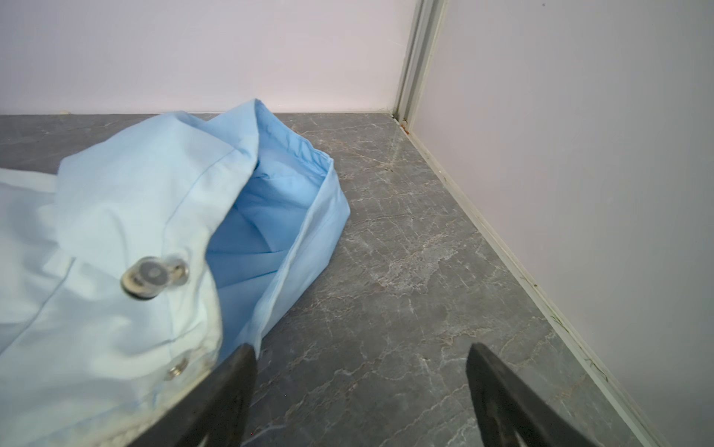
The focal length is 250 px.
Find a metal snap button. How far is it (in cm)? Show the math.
Pixel: (149, 276)
Endpoints: (146, 257), (161, 291)
Span in the image = √((161 - 146)² + (291 - 257)²) = 37 px
True span ≈ 1.5 cm
Distance from the camera = focal length × true span / span in the image = 250 × 1.5 / 37 = 10.1 cm
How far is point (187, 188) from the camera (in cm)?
13.9
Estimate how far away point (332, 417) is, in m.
0.156
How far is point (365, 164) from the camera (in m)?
0.342
